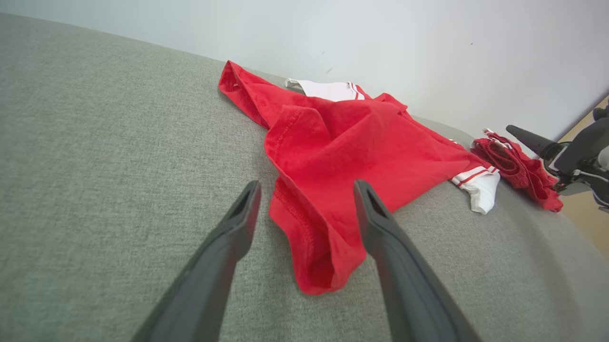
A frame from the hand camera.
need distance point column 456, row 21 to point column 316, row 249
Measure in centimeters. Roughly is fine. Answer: 73 centimeters
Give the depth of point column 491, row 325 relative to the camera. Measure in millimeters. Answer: 176 millimeters
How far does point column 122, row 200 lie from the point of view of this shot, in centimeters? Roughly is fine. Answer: 13 centimeters
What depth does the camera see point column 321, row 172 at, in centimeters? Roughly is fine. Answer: 20 centimeters
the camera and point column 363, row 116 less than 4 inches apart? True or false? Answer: false
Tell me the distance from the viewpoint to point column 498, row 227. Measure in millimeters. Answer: 273 millimeters
